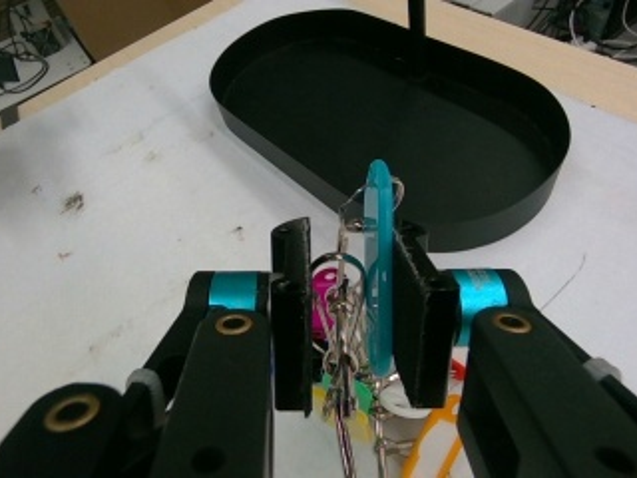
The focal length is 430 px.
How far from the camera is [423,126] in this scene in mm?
324

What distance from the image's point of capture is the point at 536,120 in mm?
297

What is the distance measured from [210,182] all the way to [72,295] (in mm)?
126

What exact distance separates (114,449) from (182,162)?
328 millimetres

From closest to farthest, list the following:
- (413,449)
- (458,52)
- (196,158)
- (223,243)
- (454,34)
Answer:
(413,449) < (223,243) < (458,52) < (196,158) < (454,34)

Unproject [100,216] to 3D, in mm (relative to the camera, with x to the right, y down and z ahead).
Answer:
(-171, -18, 332)

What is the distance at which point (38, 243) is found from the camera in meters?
0.33

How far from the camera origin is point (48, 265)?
0.31 metres

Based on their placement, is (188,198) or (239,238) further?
(188,198)

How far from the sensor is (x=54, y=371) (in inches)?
10.11

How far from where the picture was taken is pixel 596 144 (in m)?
0.29

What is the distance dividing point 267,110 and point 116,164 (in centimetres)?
13.9

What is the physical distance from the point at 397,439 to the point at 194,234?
0.19 metres

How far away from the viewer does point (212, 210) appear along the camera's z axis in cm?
31.4

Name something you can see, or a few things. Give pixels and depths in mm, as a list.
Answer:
- black tray (397, 110): 340 mm

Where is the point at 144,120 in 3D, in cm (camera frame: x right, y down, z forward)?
(-16.4, -11.2, 40.0)

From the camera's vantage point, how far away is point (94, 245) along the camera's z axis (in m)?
0.31

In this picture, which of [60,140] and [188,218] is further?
[60,140]
